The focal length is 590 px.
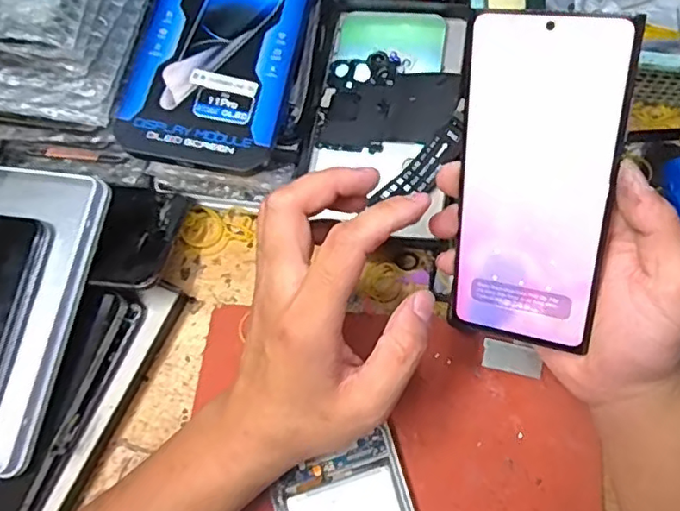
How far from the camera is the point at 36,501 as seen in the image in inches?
14.45

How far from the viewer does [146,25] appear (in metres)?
0.395

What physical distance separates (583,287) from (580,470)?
130 millimetres

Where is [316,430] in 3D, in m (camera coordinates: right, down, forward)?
(-0.010, 0.086, 0.292)

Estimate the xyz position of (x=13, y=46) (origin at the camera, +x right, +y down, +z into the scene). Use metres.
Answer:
(-0.166, -0.108, 0.336)

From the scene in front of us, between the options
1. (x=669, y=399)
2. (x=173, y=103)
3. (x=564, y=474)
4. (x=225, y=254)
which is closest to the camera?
(x=669, y=399)

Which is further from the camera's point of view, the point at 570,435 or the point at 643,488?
the point at 570,435

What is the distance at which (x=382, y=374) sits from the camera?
0.928ft

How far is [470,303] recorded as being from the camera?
32.0 cm

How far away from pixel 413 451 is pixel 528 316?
0.114 metres

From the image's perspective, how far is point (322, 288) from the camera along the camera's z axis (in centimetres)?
27.0

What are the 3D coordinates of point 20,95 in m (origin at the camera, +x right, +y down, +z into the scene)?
(-0.176, -0.089, 0.363)

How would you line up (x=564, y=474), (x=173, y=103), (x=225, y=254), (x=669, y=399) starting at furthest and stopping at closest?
(x=225, y=254) > (x=173, y=103) > (x=564, y=474) > (x=669, y=399)

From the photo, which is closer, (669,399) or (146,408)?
(669,399)

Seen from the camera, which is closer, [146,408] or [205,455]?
[205,455]

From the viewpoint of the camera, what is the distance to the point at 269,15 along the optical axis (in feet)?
1.287

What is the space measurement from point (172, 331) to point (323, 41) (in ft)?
0.736

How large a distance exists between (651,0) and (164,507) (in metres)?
0.440

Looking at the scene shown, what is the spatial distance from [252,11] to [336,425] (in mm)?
266

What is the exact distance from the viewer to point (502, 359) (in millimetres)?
369

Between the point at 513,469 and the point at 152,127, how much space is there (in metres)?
0.296

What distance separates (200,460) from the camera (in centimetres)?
30.4

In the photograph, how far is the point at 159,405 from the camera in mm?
389
